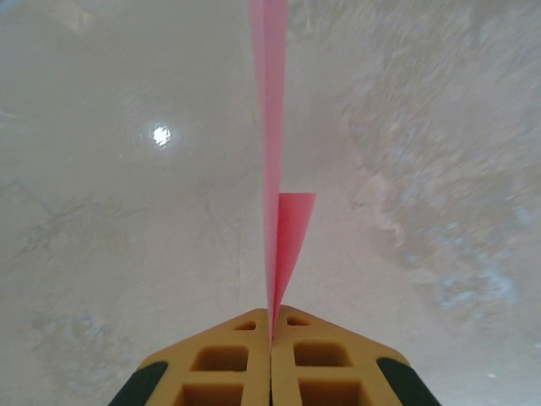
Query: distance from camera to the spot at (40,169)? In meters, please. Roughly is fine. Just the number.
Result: 0.33
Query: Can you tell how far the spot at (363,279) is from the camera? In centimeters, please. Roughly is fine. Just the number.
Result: 22
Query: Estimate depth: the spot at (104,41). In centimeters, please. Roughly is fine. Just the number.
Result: 31
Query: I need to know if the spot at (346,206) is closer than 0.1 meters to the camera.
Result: No.
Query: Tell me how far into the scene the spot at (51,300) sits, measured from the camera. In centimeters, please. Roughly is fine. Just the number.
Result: 31
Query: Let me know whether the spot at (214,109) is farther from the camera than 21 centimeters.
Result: Yes.
